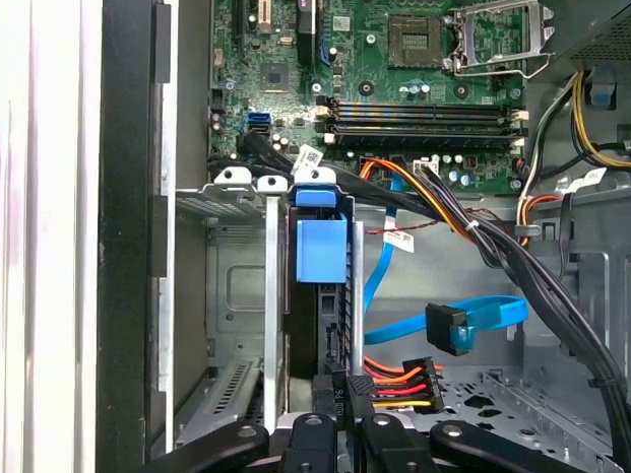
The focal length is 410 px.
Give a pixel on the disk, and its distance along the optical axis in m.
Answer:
[319, 250], 0.168 m

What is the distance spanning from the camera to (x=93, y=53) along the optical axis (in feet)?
1.075

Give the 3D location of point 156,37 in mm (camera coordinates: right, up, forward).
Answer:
(-62, 78, 156)

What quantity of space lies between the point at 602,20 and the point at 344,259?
0.229 m

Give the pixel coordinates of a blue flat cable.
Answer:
(472, 319)

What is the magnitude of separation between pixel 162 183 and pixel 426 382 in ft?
0.461

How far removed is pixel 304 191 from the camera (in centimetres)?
16.5

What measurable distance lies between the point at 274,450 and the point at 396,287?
23.8cm

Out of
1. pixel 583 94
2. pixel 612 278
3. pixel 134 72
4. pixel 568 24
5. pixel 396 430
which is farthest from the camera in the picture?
pixel 583 94

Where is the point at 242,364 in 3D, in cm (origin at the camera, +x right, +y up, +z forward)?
(-5.5, -9.6, 30.1)

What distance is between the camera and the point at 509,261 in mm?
245

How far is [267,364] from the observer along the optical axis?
17.1 centimetres

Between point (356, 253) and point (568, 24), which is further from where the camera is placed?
point (568, 24)

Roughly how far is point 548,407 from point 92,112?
0.407 metres

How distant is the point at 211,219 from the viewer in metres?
0.318

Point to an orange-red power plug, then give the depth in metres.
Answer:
[398, 377], 0.180 metres

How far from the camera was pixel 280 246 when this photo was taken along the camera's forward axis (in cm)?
17.4

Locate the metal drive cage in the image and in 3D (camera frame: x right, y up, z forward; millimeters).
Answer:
(237, 296), at (-62, -48, 320)

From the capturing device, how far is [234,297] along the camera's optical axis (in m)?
0.320

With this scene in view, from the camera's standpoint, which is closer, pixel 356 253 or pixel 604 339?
pixel 356 253

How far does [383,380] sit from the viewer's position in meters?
0.175
